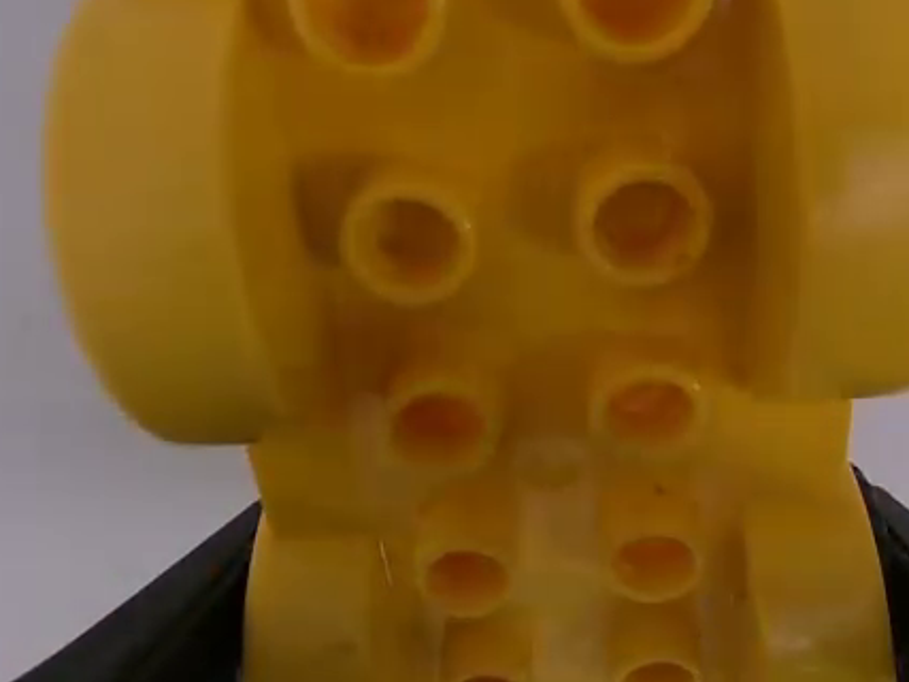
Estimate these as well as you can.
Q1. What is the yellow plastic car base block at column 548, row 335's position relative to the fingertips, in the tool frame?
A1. 0.2 centimetres to the left, 3.6 centimetres up, 1.4 centimetres back

